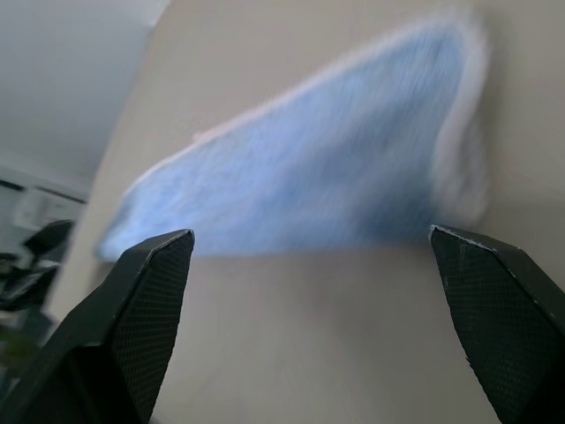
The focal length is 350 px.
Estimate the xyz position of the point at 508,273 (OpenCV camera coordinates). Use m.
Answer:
(0.045, 0.012, 0.067)

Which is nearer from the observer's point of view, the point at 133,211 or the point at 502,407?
the point at 502,407

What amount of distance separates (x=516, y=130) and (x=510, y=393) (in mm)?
77

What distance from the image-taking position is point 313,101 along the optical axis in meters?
0.20

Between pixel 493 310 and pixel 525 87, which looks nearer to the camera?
pixel 493 310

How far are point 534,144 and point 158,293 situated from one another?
0.11 meters

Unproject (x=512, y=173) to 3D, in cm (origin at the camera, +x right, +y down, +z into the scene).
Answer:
(7.0, -1.1, 10.2)

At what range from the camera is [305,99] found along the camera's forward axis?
0.674 ft

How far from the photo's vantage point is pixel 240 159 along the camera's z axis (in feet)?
0.80

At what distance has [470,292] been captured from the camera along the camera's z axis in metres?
0.08

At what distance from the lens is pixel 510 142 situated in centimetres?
10.5

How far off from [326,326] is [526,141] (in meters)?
0.09

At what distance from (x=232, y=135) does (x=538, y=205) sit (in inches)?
8.28

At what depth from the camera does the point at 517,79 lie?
0.365 ft

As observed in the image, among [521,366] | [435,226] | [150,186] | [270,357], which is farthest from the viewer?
[150,186]

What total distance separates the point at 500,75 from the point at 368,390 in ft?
0.37

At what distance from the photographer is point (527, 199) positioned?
9.7cm

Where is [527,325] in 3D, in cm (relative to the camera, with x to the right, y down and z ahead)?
(4.6, 2.1, 6.3)

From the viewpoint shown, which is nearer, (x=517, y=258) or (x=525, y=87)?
(x=517, y=258)

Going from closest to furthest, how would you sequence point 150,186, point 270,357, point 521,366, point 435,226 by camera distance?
point 521,366 < point 435,226 < point 270,357 < point 150,186

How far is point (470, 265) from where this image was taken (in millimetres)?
80

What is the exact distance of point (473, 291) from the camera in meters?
0.08

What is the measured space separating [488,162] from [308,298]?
3.29 inches
